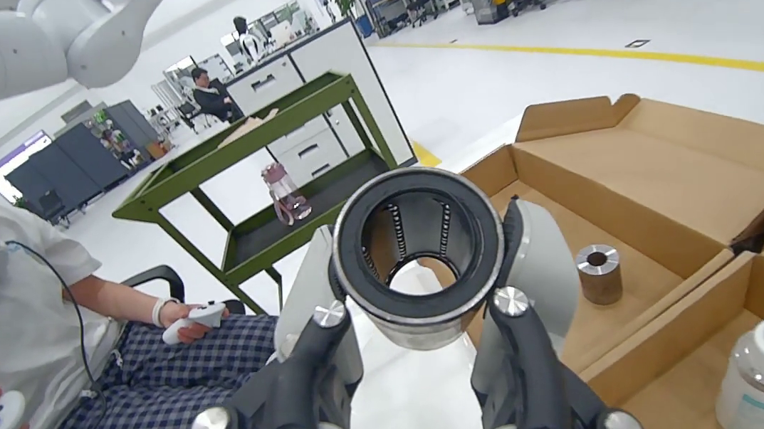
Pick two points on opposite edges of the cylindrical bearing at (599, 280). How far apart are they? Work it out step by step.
Physical size ≈ 6.1 cm
Edges: (595, 245), (603, 305)
Size in the image = √((603 - 595)² + (305 - 245)²) = 61 px
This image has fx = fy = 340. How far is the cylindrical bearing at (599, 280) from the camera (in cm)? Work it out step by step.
Distance = focal length × physical size / size in the image = 340 × 6.1 / 61 = 34.0 cm
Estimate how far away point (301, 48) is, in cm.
175.8
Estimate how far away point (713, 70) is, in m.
1.621
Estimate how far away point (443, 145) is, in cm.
222.9
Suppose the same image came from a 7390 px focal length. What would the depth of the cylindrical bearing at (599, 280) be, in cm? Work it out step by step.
Distance = focal length × physical size / size in the image = 7390 × 6.1 / 61 = 739.0 cm
